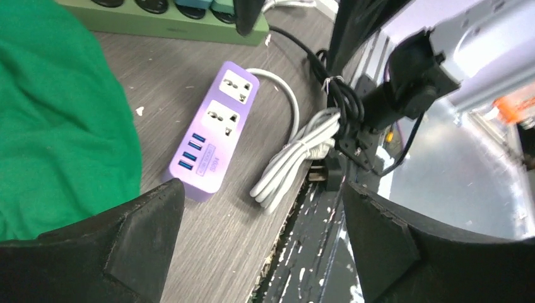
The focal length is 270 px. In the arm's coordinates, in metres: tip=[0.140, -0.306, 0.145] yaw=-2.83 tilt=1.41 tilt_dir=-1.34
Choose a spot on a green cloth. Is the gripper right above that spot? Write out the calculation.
Green cloth: pixel (71, 151)
Going straight down, the gripper lands at: (197, 235)
Error right in the picture: about -0.109 m
Error up in the picture: about 0.038 m
Picture right, in the arm's axes = (cos(yaw), sin(yaw)) = (cos(-2.83), sin(-2.83)) = (-0.952, -0.307)
Picture up, in the arm's axes = (-sin(yaw), cos(yaw)) = (0.307, -0.952)
Move = error right * picture right + error up * picture up = -0.109 * (-0.952, -0.307) + 0.038 * (0.307, -0.952) = (0.115, -0.003) m
Goal = tip + move = (0.140, -0.306) + (0.115, -0.003) = (0.255, -0.309) m
Distance to move = sqrt(0.115^2 + (-0.003)^2) = 0.115 m
Lined up (within 0.02 m)? 0.115 >= 0.02, so no
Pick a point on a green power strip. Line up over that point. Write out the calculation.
Green power strip: pixel (125, 19)
Going straight down, the gripper lands at: (197, 235)
Error right in the picture: about -0.111 m
Error up in the picture: about 0.199 m
Picture right, in the arm's axes = (cos(yaw), sin(yaw)) = (cos(-2.83), sin(-2.83)) = (-0.952, -0.307)
Picture up, in the arm's axes = (-sin(yaw), cos(yaw)) = (0.307, -0.952)
Move = error right * picture right + error up * picture up = -0.111 * (-0.952, -0.307) + 0.199 * (0.307, -0.952) = (0.167, -0.155) m
Goal = tip + move = (0.140, -0.306) + (0.167, -0.155) = (0.307, -0.461) m
Distance to move = sqrt(0.167^2 + (-0.155)^2) = 0.228 m
Lined up before the move (within 0.02 m)? 0.228 >= 0.02, so no
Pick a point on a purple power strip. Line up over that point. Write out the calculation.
Purple power strip: pixel (203, 156)
Going straight down, the gripper lands at: (197, 235)
Error right in the picture: about -0.012 m (measured in the arm's xy plane; from this camera angle, the point appears right of the landing spot)
Error up in the picture: about 0.064 m
Picture right, in the arm's axes = (cos(yaw), sin(yaw)) = (cos(-2.83), sin(-2.83)) = (-0.952, -0.307)
Picture up, in the arm's axes = (-sin(yaw), cos(yaw)) = (0.307, -0.952)
Move = error right * picture right + error up * picture up = -0.012 * (-0.952, -0.307) + 0.064 * (0.307, -0.952) = (0.031, -0.057) m
Goal = tip + move = (0.140, -0.306) + (0.031, -0.057) = (0.171, -0.363) m
Distance to move = sqrt(0.031^2 + (-0.057)^2) = 0.065 m
Lined up before the move (within 0.02 m)? 0.065 >= 0.02, so no
